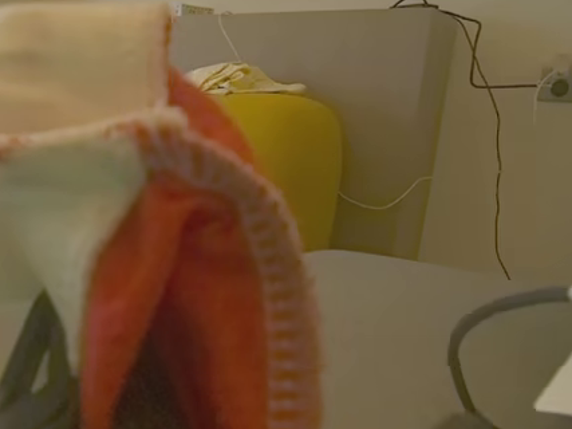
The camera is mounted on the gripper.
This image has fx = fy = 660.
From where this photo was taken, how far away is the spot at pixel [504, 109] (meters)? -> Around 1.799 m.
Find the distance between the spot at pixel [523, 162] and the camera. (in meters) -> It's roughly 1.797 m from the lens.
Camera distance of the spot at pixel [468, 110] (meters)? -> Somewhere near 1.793 m.
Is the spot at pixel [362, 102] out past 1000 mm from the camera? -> yes
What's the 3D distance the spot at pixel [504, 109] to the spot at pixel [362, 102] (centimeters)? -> approx 35.5 cm
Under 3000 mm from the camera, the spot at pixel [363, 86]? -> yes
